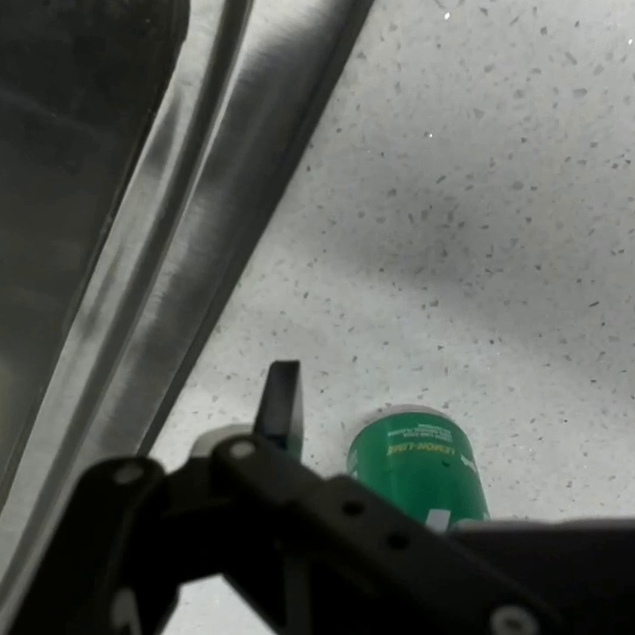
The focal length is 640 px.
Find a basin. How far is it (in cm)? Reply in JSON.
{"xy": [44, 146], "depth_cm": 35.1}
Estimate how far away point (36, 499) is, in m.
0.31
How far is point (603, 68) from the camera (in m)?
0.21
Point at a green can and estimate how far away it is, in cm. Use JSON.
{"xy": [408, 452], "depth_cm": 25.7}
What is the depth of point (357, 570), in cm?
8.2
